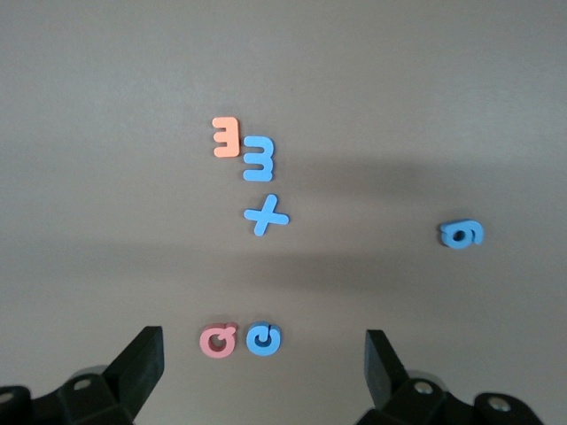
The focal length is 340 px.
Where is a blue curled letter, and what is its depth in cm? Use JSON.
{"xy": [264, 336], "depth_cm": 32.1}
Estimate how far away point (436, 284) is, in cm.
32.0
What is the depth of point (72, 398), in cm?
10.3
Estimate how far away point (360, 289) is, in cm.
32.0
